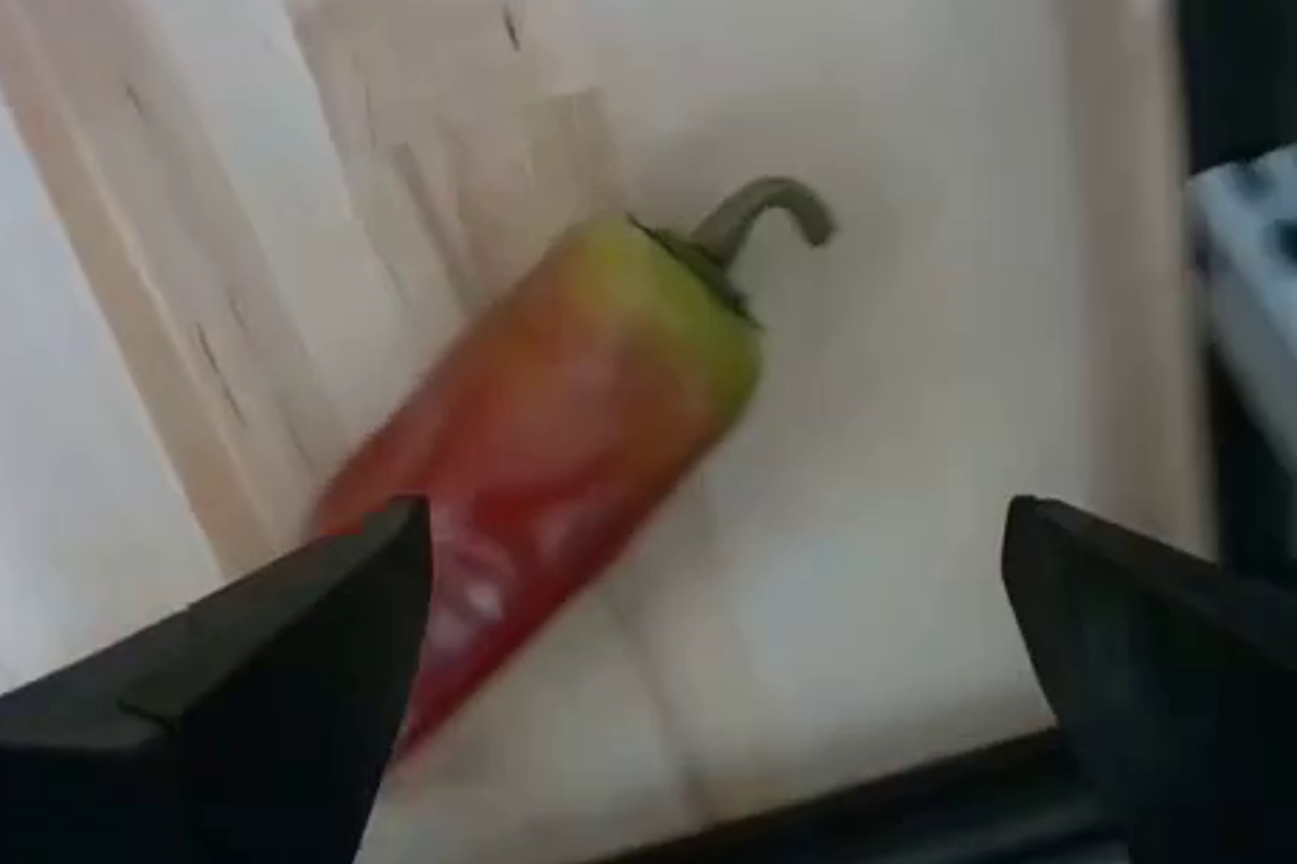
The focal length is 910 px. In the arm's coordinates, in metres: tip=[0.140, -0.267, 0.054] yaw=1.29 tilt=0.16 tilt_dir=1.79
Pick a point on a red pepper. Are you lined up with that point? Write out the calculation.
Red pepper: pixel (550, 437)
Spot straight below the gripper: (688, 463)
Offset right in the image ≈ -0.020 m
Offset up in the image ≈ 0.004 m
Image right, in the arm's axes = (cos(yaw), sin(yaw)) = (cos(1.29), sin(1.29)) = (0.277, 0.961)
Image up, in the arm's axes = (-sin(yaw), cos(yaw)) = (-0.961, 0.277)
Move = offset right × image right + offset up × image up = -0.020 × (0.277, 0.961) + 0.004 × (-0.961, 0.277) = (-0.009, -0.018) m
Goal = tip + move = (0.140, -0.267) + (-0.009, -0.018) = (0.131, -0.285) m
Distance to move = √((-0.009)² + (-0.018)²) = 0.02012 m
Lined up (within 0.02 m)? 0.02012 ≥ 0.02, so no
